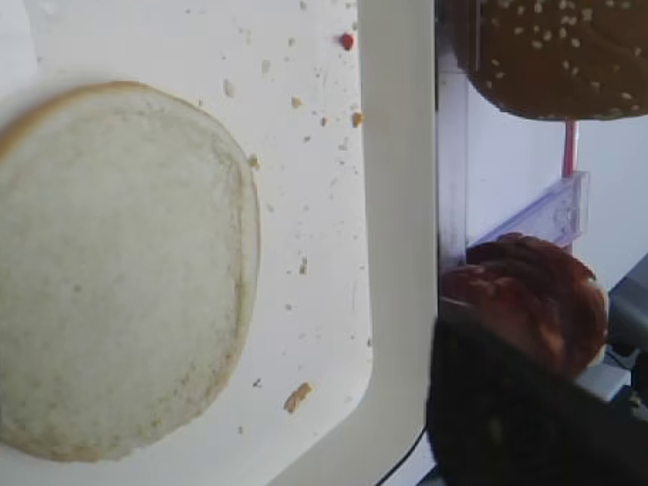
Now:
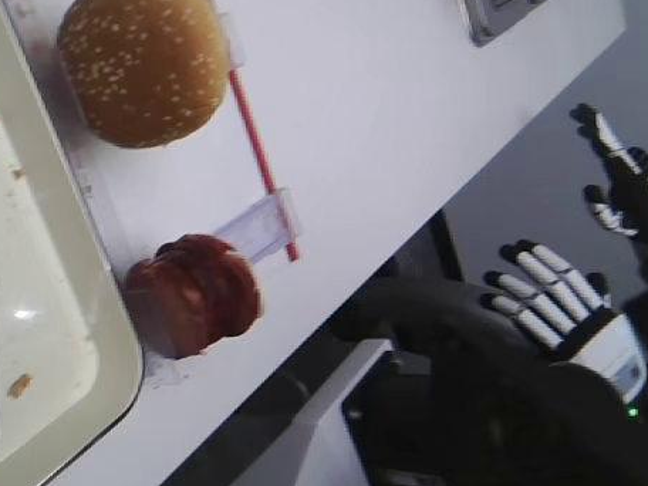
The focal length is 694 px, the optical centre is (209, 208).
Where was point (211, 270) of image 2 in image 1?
[562, 302]
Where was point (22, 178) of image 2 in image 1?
[359, 126]
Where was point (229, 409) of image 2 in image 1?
hidden
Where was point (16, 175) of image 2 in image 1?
[355, 121]
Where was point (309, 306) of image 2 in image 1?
hidden
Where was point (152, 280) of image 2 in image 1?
[487, 298]
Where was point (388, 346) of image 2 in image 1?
[625, 380]
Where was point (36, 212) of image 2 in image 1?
[361, 174]
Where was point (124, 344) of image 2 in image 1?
[419, 364]
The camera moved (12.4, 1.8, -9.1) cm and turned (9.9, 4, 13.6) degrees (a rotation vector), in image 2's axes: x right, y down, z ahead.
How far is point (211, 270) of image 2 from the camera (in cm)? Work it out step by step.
Same point in image 1: (562, 302)
Lens distortion: small
Without the rotation = (562, 302) rotated by (-9.9, -4, -13.6) degrees = (538, 341)
Disparity in x = 538 - 211 = 327 px
Pixels from centre = 538 - 209 = 329 px
Depth = (focal length * move right - pixels from centre * move ahead) / disparity = (694 * 12.4 - 329 * (-9.1)) / 327 = (8605.6 - (-2993.9)) / 327 = 11599.5 / 327 = 35.5 cm
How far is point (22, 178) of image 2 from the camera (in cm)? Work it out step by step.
Same point in image 1: (359, 126)
Lens distortion: small
Without the rotation = (359, 126) rotated by (-9.9, -4, -13.6) degrees = (299, 219)
Disparity in x = 299 - 22 = 277 px
Pixels from centre = 299 - 209 = 90 px
Depth = (focal length * move right - pixels from centre * move ahead) / disparity = (694 * 12.4 - 90 * (-9.1)) / 277 = (8605.6 - (-819)) / 277 = 9424.6 / 277 = 34.0 cm
